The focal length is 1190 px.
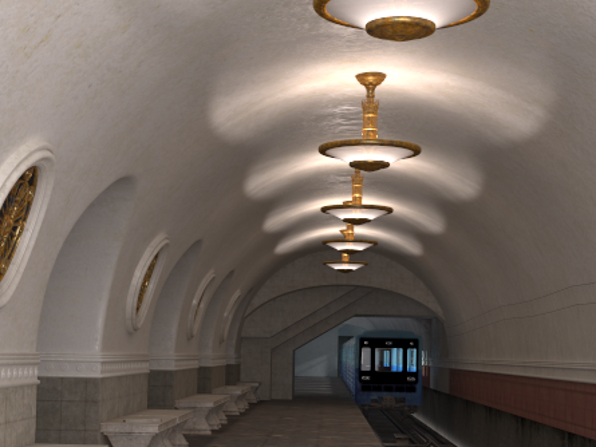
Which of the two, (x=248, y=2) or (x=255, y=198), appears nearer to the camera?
(x=248, y=2)

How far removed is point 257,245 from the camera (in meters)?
22.9

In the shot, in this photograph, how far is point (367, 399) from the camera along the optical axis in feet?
124

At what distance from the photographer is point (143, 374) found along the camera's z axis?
15.1m

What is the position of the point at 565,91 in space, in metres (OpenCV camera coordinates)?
(2.29, -1.13, 10.23)

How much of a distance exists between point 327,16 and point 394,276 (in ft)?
78.7

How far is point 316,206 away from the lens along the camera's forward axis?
70.6 feet

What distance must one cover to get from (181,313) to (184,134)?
744 centimetres

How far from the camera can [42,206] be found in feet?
27.6

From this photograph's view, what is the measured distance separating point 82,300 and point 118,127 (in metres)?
3.31

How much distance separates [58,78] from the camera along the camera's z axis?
7498mm

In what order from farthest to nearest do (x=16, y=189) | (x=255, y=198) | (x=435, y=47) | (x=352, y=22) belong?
(x=255, y=198)
(x=435, y=47)
(x=16, y=189)
(x=352, y=22)

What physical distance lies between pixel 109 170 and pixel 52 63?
2.82 metres

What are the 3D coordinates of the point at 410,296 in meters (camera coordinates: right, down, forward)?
(2.90, 1.89, 30.68)

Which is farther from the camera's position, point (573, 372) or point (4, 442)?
point (573, 372)

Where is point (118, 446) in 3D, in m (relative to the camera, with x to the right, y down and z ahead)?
(-1.86, 2.31, 12.21)

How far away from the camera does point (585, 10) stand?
835 centimetres

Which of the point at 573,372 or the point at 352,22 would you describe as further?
the point at 573,372

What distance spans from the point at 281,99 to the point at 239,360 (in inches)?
788

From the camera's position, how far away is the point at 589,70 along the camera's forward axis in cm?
941

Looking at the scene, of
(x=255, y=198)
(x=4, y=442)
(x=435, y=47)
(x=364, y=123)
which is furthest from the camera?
(x=255, y=198)

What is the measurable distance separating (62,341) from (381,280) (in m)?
19.1

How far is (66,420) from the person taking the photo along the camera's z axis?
1211 centimetres
